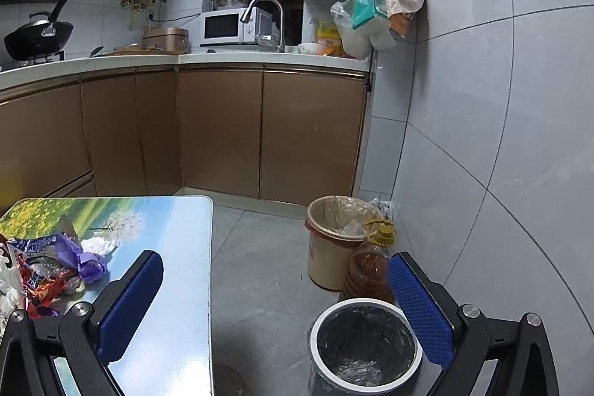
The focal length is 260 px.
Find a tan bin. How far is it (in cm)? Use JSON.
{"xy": [333, 244], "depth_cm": 79.8}
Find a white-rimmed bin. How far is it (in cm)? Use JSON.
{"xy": [364, 346], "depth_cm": 55.1}
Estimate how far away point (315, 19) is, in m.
1.416
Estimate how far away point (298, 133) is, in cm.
116.6
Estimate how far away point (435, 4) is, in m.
0.538
